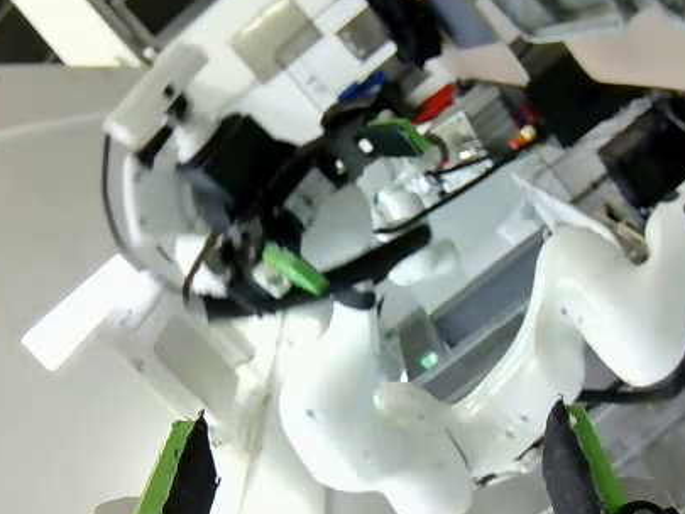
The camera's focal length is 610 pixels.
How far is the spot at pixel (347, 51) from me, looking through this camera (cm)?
557 centimetres.
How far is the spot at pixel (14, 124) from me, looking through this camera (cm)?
288 centimetres.
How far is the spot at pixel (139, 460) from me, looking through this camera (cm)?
213 centimetres.
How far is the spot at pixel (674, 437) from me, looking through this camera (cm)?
280 centimetres.
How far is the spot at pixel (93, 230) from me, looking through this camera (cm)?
295 centimetres.
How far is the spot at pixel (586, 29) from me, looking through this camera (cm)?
57 centimetres.
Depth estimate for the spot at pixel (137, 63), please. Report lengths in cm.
537 centimetres.
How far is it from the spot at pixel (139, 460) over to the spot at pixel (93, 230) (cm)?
131 centimetres.
